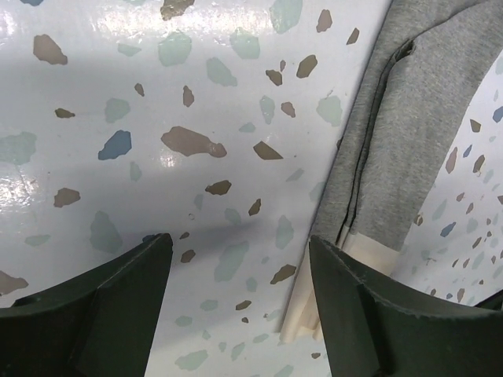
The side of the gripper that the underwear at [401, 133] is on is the right.
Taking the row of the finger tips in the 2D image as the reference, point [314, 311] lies below it.
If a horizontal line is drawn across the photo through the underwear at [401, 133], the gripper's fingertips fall below it.
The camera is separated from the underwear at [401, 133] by 18.5 cm.
